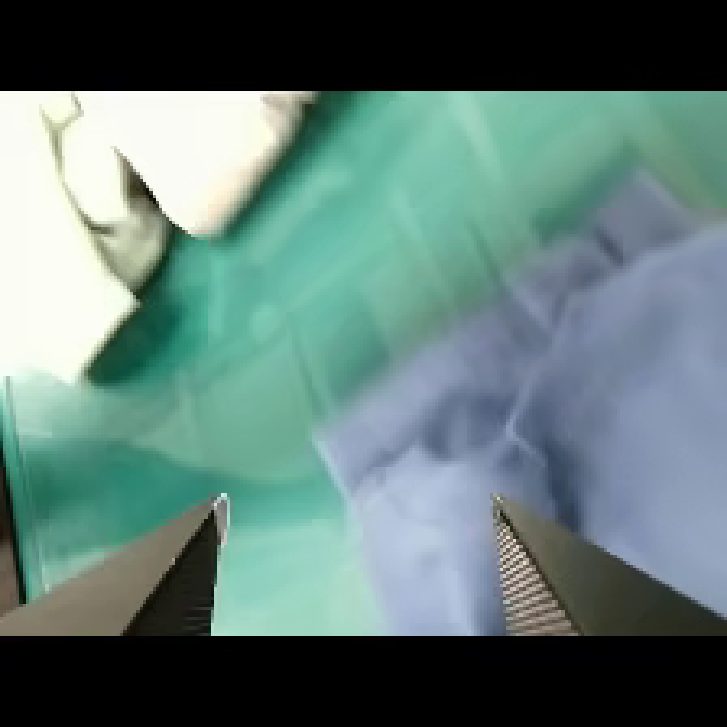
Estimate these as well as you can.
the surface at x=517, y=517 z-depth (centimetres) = 15.9
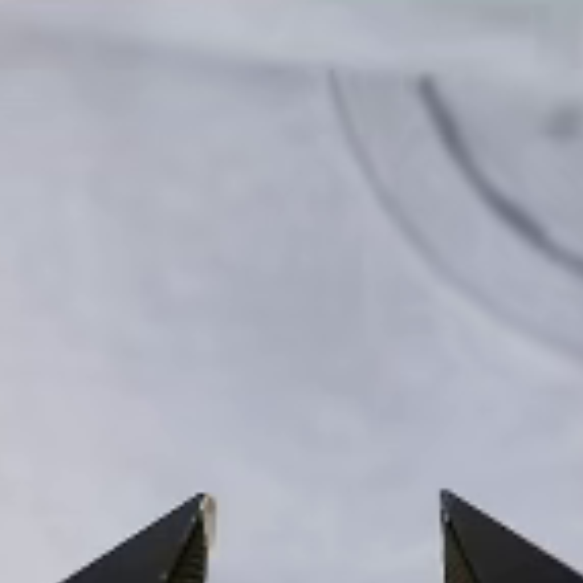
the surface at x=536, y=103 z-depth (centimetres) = 25.4
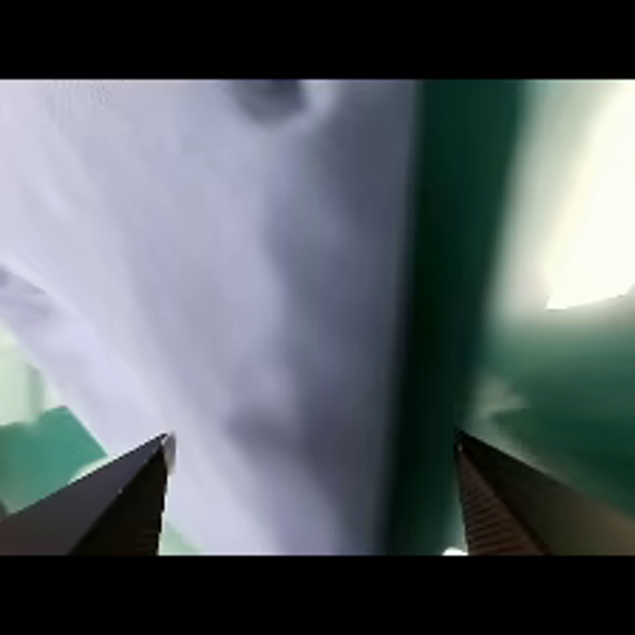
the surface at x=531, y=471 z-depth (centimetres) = 14.3
